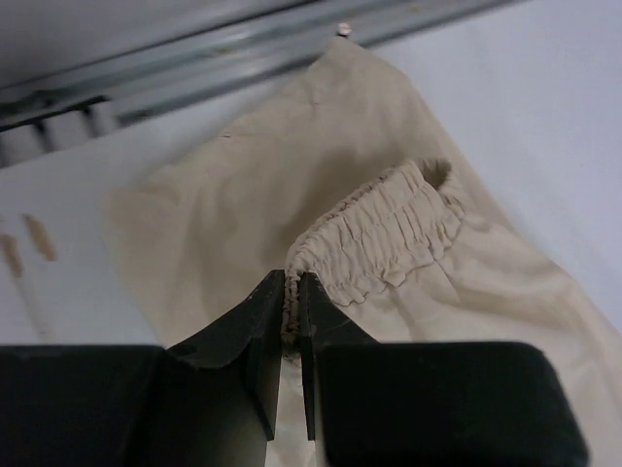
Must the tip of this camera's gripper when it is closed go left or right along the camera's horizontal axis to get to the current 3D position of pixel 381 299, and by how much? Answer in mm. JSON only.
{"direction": "right", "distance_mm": 49}

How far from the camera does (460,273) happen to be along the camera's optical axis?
254 millimetres

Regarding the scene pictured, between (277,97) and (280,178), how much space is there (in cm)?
5.6

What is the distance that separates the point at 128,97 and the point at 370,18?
177 mm

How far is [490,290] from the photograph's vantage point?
0.261 meters

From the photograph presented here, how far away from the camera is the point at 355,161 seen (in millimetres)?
258

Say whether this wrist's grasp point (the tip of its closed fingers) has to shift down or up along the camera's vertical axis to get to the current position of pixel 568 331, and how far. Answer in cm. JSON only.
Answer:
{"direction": "down", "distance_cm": 5.2}

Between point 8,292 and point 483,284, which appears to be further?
point 483,284

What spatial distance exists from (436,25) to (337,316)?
270 millimetres

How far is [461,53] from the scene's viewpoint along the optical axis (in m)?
0.283

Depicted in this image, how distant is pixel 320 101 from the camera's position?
258 mm

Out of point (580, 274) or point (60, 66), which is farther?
point (580, 274)

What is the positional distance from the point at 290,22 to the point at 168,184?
14.5 centimetres

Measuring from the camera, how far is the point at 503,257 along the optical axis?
26.6cm

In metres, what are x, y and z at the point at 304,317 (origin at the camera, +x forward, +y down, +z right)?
(0.099, 0.020, -0.002)

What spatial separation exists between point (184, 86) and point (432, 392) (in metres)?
0.269

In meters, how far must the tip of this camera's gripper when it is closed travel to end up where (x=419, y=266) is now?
0.119

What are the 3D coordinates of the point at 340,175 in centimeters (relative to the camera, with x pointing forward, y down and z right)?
(25.6, -4.3, 1.8)

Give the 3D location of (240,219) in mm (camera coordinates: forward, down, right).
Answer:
(243, -13, -47)

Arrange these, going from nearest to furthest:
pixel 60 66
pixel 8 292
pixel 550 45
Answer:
pixel 8 292
pixel 60 66
pixel 550 45

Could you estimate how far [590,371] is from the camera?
285 mm

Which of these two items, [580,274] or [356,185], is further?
[580,274]

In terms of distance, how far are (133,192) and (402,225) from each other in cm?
16.4

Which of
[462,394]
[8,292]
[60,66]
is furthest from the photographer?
[60,66]

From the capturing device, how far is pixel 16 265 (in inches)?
8.61

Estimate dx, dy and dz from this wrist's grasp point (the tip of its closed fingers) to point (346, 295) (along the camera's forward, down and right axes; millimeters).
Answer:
(76, 17, 25)

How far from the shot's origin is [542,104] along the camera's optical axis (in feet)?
0.981
